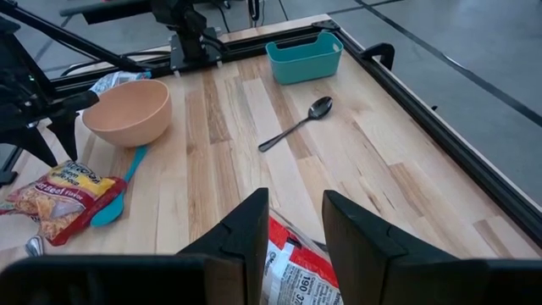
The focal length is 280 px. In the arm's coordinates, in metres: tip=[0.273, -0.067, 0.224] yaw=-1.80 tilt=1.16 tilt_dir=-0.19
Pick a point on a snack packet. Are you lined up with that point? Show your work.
Snack packet: at (300, 280)
Going straight down, the gripper lands: below the picture
Offset right in the picture ~ 0.000 m
Offset up in the picture ~ 0.016 m
Picture right, in the arm's axes = (cos(yaw), sin(yaw)) = (cos(-1.80), sin(-1.80)) = (-0.227, -0.974)
Picture up, in the arm's axes = (-sin(yaw), cos(yaw)) = (0.974, -0.227)
Move = offset right * picture right + offset up * picture up = 0.000 * (-0.227, -0.974) + 0.016 * (0.974, -0.227) = (0.016, -0.004) m
Goal = tip + move = (0.273, -0.067) + (0.016, -0.004) = (0.289, -0.071) m
Length of the move = sqrt(0.016**2 + (-0.004)**2) = 0.016 m
Lined up (within 0.02 m)? 0.016 < 0.02, so yes
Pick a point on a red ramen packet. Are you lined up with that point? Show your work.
Red ramen packet: at (66, 196)
Going straight down, the gripper lands: below the picture
Offset right in the picture ~ -0.316 m
Offset up in the picture ~ 0.165 m
Picture right, in the arm's axes = (cos(yaw), sin(yaw)) = (cos(-1.80), sin(-1.80)) = (-0.227, -0.974)
Picture up, in the arm's axes = (-sin(yaw), cos(yaw)) = (0.974, -0.227)
Move = offset right * picture right + offset up * picture up = -0.316 * (-0.227, -0.974) + 0.165 * (0.974, -0.227) = (0.232, 0.270) m
Goal = tip + move = (0.273, -0.067) + (0.232, 0.270) = (0.505, 0.203) m
Length of the move = sqrt(0.232**2 + 0.270**2) = 0.356 m
Lined up (within 0.02 m)? 0.356 >= 0.02, so no
